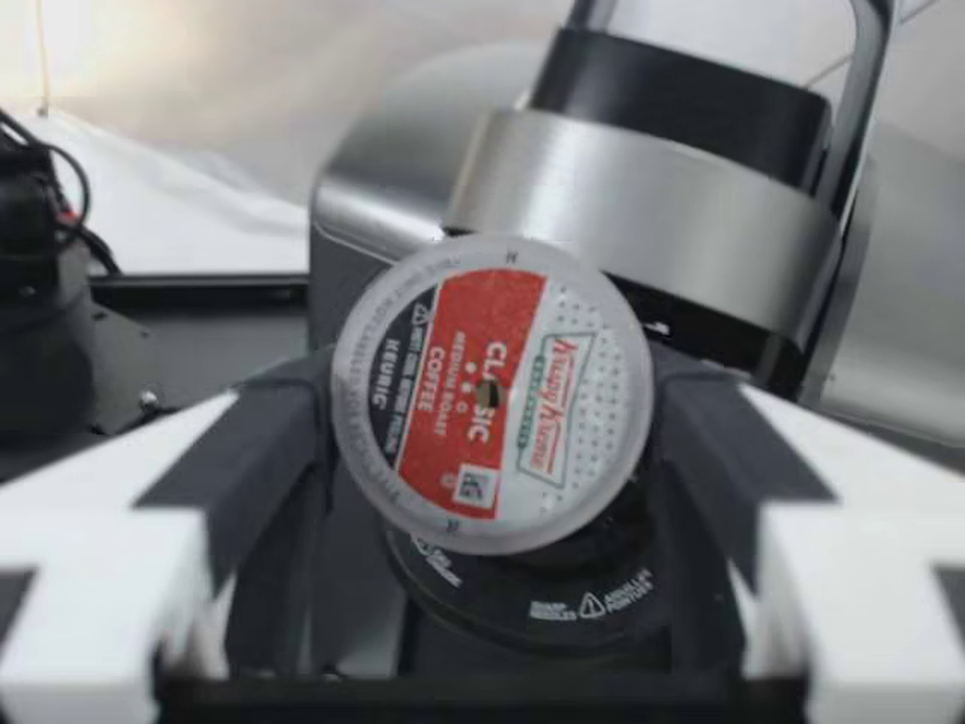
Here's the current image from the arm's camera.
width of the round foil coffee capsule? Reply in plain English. Around 3.8 centimetres, I'd say.
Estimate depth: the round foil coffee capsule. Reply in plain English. Roughly 11.3 centimetres.
